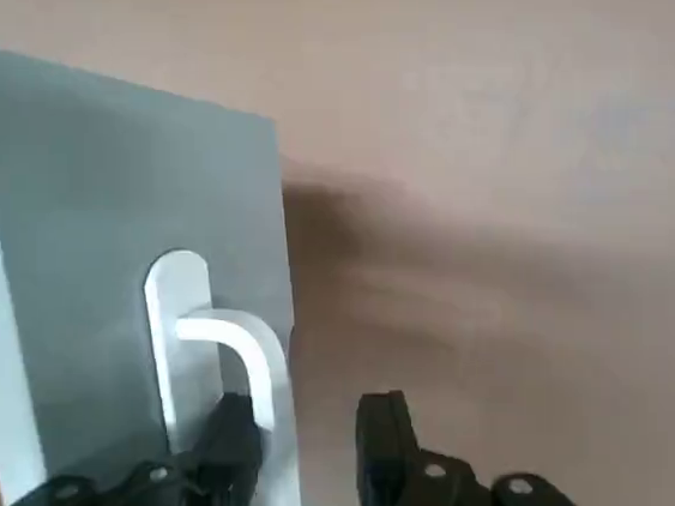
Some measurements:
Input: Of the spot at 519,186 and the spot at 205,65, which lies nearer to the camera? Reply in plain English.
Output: That's the spot at 519,186.
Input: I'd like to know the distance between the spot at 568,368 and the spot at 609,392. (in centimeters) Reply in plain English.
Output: That's roughly 3.4 cm.
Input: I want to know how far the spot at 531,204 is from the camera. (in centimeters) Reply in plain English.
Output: The depth is 34.5 cm.
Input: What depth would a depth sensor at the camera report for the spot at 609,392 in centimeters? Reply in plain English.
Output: It's about 34.7 cm away.
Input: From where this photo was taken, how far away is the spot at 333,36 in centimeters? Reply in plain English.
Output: It's roughly 37.3 cm from the lens.
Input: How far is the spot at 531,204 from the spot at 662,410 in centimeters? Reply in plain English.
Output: ~18.3 cm
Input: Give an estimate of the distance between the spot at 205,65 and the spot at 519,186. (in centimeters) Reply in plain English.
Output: It comes to 28.5 cm.
